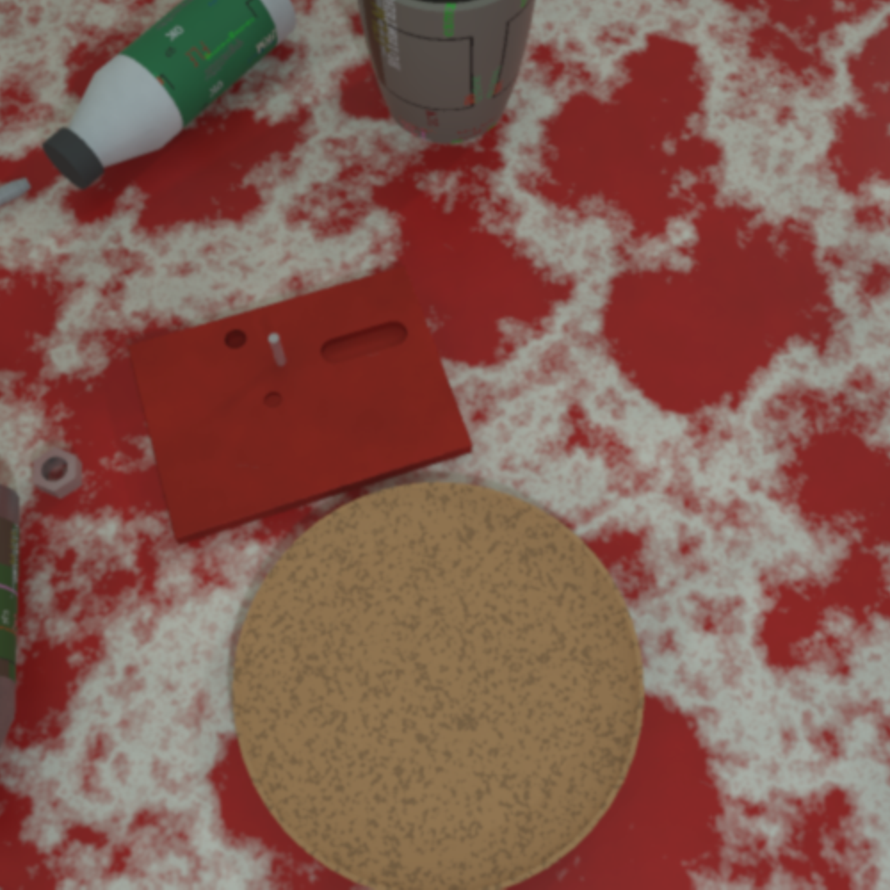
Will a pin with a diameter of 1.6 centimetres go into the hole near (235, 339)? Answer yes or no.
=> No
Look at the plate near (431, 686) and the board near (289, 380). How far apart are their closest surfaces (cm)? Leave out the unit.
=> 0.9
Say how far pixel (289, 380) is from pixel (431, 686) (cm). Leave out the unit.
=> 16.0
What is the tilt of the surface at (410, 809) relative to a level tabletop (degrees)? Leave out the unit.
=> 0
